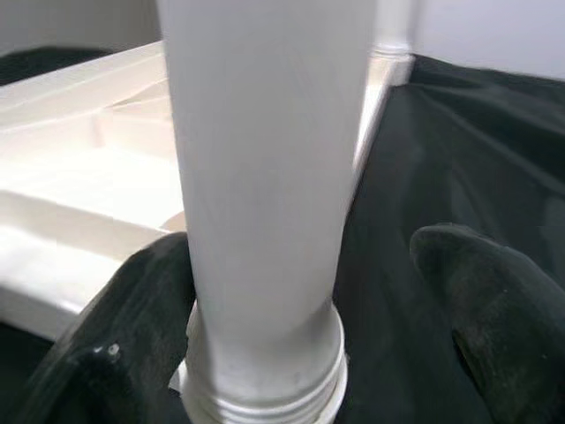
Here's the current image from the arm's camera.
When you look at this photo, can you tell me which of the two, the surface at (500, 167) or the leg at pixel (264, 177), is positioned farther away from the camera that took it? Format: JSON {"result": "surface at (500, 167)"}
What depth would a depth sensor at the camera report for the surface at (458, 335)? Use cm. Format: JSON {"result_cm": 7.7}
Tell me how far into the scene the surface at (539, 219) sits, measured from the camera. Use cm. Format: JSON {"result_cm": 23.4}
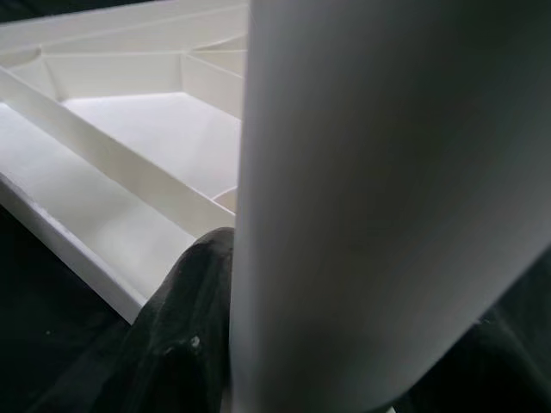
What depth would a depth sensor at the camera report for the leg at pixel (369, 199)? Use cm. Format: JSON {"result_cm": 4.8}
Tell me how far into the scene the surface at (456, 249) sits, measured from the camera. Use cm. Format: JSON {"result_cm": 5.5}
